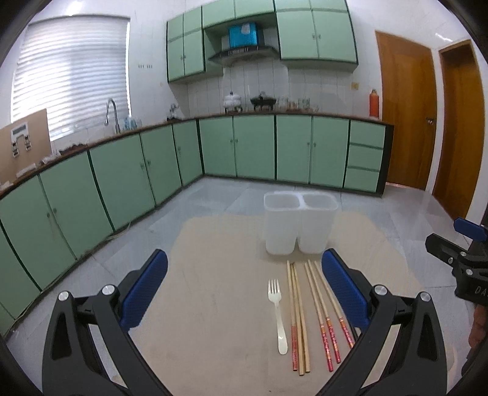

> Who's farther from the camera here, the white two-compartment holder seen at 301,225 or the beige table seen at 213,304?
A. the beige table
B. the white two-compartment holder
B.
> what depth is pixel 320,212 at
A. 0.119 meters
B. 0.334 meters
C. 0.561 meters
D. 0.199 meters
B.
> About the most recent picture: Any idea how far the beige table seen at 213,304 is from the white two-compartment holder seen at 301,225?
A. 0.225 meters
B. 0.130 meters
A.
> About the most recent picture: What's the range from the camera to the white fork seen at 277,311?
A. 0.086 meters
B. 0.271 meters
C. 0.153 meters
B.
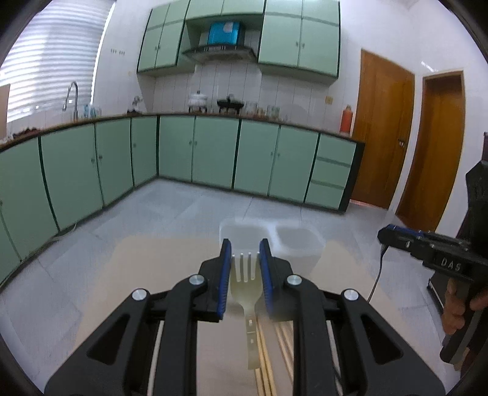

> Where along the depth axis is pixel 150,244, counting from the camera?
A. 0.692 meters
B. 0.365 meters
B.
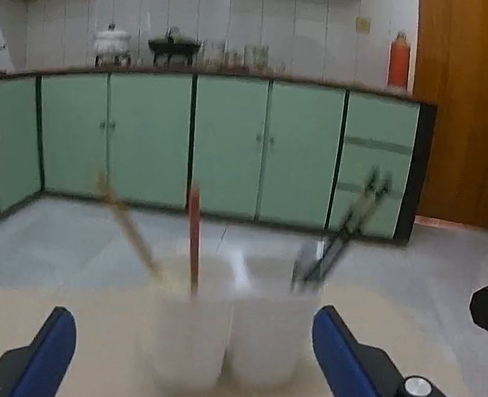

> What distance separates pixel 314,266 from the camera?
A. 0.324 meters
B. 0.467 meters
A.
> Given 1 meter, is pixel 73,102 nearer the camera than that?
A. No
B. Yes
A.
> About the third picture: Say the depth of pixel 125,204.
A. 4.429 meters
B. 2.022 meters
B.
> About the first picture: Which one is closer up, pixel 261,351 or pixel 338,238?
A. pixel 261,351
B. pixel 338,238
A.
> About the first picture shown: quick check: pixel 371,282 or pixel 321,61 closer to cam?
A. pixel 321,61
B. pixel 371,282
B.
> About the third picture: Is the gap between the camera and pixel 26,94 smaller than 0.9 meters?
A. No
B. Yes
A.
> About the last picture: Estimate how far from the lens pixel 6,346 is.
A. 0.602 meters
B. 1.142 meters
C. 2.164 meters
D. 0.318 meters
D.
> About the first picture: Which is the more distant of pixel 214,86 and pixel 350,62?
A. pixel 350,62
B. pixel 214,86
B.
